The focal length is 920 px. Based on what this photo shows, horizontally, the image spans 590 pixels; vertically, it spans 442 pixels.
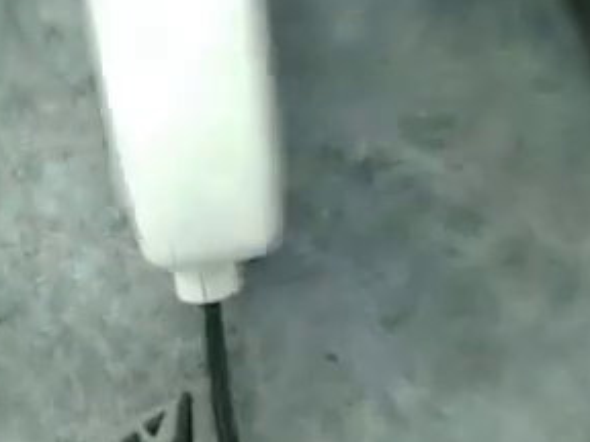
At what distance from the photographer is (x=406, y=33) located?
0.158m

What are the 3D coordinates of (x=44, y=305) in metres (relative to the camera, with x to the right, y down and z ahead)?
(-0.042, 0.014, 0.154)

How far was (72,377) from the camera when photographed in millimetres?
157

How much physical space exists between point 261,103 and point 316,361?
5.4cm

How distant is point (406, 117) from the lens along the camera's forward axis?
0.523ft

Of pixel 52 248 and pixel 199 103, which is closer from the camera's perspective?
pixel 199 103

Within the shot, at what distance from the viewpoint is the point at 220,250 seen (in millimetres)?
136

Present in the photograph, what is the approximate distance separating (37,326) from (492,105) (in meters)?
0.086

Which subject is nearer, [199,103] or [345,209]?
[199,103]

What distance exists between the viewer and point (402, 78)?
158mm

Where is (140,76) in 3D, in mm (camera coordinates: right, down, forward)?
(-21, -19, 125)

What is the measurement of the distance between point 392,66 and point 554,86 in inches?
1.15

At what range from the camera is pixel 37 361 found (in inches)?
6.12

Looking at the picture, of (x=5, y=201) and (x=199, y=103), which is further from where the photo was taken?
(x=5, y=201)

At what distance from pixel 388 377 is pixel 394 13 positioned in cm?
6.3

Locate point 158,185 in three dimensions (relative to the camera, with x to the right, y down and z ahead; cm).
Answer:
(-1.9, -0.5, 12.9)

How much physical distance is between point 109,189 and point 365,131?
0.044 meters

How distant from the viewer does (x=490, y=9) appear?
159 millimetres

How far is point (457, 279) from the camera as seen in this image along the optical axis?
165mm

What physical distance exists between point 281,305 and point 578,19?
71 mm

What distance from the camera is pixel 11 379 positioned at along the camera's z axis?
0.155 metres
